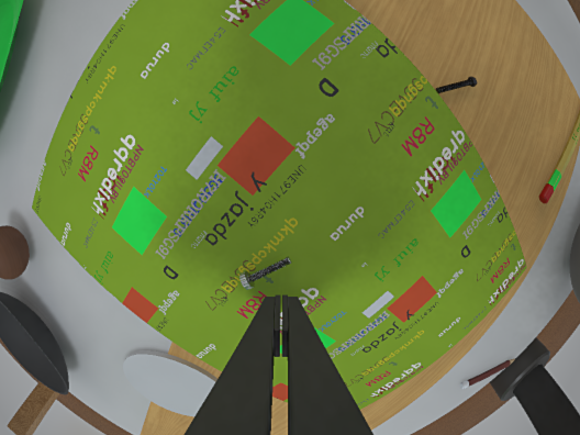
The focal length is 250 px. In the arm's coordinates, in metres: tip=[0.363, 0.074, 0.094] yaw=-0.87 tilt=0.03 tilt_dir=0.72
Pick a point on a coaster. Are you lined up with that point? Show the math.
Coaster: at (168, 380)
Where the gripper would land: (281, 299)
Error right in the picture ≈ -0.083 m
Error up in the picture ≈ -0.097 m
Picture right, in the arm's axes = (cos(yaw), sin(yaw)) = (cos(-0.87), sin(-0.87)) = (0.645, -0.764)
Picture up, in the arm's axes = (-sin(yaw), cos(yaw)) = (0.764, 0.645)
Move = error right * picture right + error up * picture up = -0.083 * (0.645, -0.764) + (-0.097) * (0.764, 0.645) = (-0.128, 0.001) m
New position = tip + move = (0.363, 0.074) + (-0.128, 0.001) = (0.235, 0.075) m
Distance to move = sqrt((-0.128)^2 + 0.001^2) = 0.128 m
Lined up (within 0.02 m)? 0.128 >= 0.02, so no
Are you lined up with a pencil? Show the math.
Pencil: at (486, 374)
Where the gripper would land: (281, 299)
Error right in the picture ≈ 0.210 m
Error up in the picture ≈ -0.138 m
Picture right, in the arm's axes = (cos(yaw), sin(yaw)) = (cos(-0.87), sin(-0.87)) = (0.645, -0.764)
Picture up, in the arm's axes = (-sin(yaw), cos(yaw)) = (0.764, 0.645)
Move = error right * picture right + error up * picture up = 0.210 * (0.645, -0.764) + (-0.138) * (0.764, 0.645) = (0.030, -0.249) m
New position = tip + move = (0.363, 0.074) + (0.030, -0.249) = (0.393, -0.175) m
Distance to move = sqrt(0.030^2 + (-0.249)^2) = 0.251 m
Lined up (within 0.02 m)? 0.251 >= 0.02, so no
